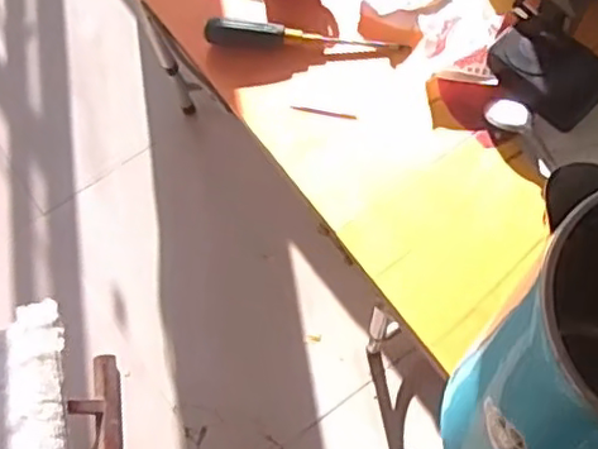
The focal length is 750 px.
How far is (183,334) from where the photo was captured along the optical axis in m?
1.291

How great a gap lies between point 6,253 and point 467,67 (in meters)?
0.916

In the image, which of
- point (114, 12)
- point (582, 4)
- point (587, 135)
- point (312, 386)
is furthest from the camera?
point (114, 12)

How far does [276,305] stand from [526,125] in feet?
2.102

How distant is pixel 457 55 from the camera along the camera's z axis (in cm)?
82.0

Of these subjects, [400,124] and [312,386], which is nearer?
[400,124]

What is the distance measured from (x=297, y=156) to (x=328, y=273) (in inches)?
20.93

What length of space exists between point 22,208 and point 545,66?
97.0 cm

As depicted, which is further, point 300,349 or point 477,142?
point 300,349

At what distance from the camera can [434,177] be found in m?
0.790

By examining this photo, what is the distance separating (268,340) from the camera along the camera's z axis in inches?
50.41

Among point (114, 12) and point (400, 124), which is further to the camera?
point (114, 12)

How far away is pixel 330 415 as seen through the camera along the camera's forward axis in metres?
1.213

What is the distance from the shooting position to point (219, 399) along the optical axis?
1.254m

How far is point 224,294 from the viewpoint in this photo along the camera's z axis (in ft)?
4.324

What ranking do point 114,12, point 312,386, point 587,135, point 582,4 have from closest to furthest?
point 582,4
point 587,135
point 312,386
point 114,12

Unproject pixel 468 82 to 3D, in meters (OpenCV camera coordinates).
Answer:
(0.183, -0.151, 0.801)

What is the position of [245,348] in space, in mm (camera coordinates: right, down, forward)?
(-87, 211, 1280)

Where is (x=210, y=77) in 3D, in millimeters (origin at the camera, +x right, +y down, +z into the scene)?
(-96, -161, 844)

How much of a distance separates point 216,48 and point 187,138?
1.895 feet

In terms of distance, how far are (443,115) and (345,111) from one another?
0.105 m

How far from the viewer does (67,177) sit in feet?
4.554

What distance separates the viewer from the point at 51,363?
983 mm
